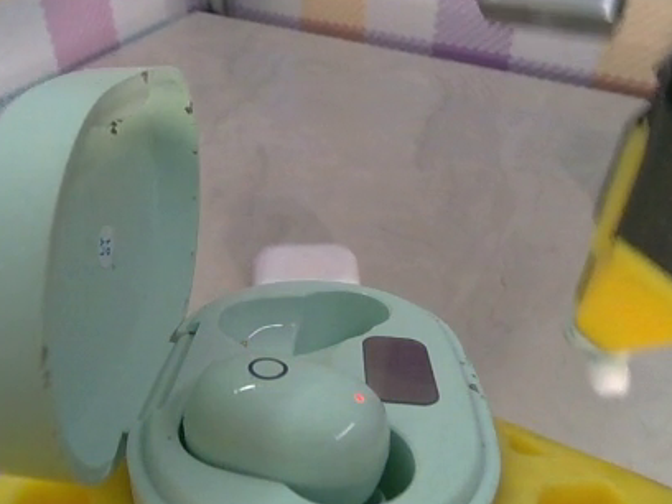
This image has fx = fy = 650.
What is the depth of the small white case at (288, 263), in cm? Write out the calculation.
Real size ≈ 6.1 cm
Edges: (252, 264), (356, 262)
Apparent size = √((356 − 252)² + (264 − 262)²) = 104 px
Depth = focal length × real size / apparent size = 650 × 6.1 / 104 = 38.1 cm
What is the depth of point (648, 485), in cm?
6.7
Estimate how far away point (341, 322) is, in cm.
9.8
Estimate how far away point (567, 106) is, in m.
0.575
